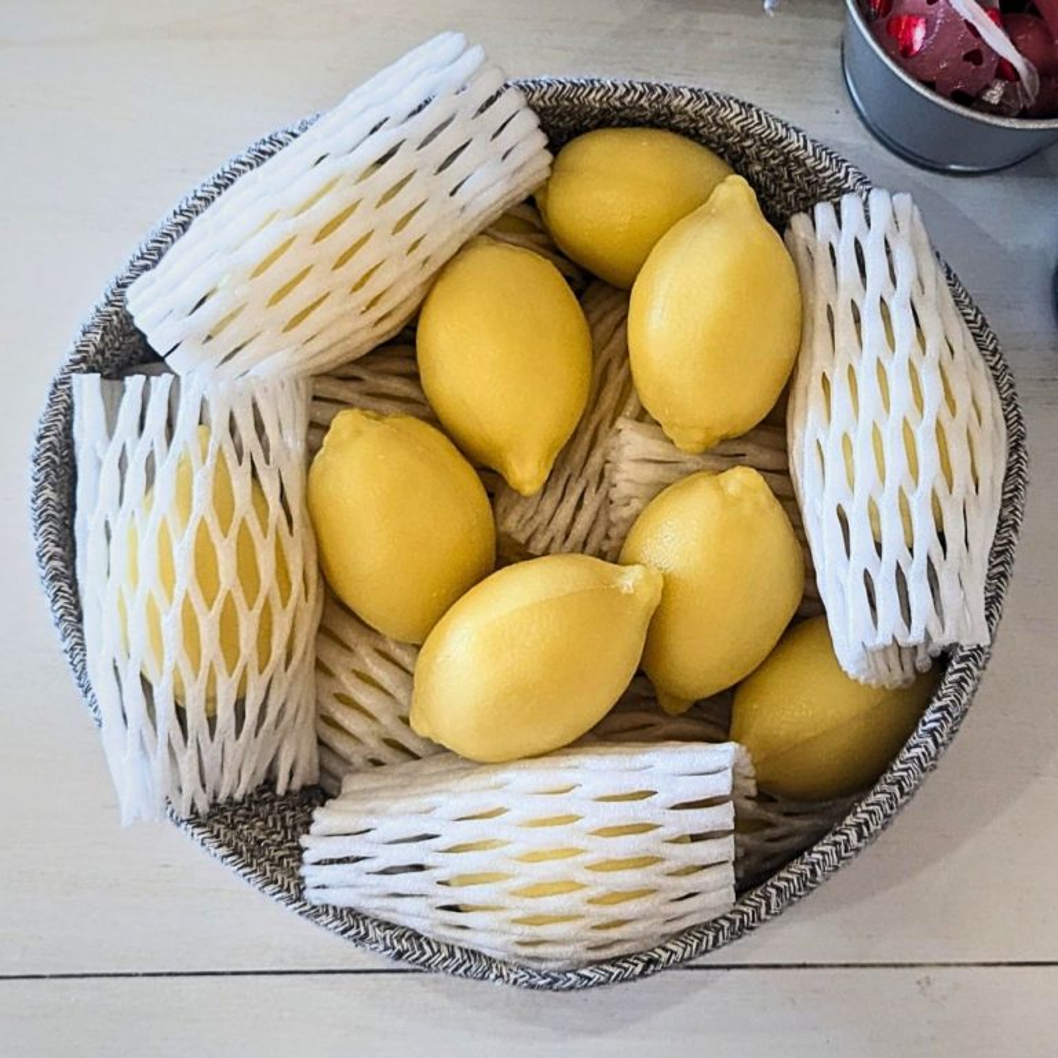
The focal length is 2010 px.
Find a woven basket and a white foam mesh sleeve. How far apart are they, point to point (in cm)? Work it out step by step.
Woven basket: pixel (287, 816), depth ≈ 65.4 cm
White foam mesh sleeve: pixel (890, 438), depth ≈ 62.6 cm
Difference across the image ≈ 22.6 cm
Depth difference = 65.4 - 62.6 = 2.8 cm
Distance = √(difference across the image² + depth difference²) = √(22.6² + 2.8²) = 22.8 cm
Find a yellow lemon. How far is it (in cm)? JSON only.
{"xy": [204, 580], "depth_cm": 63.1}
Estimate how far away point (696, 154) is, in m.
0.678
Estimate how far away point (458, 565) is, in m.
0.645
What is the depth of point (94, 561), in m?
0.632
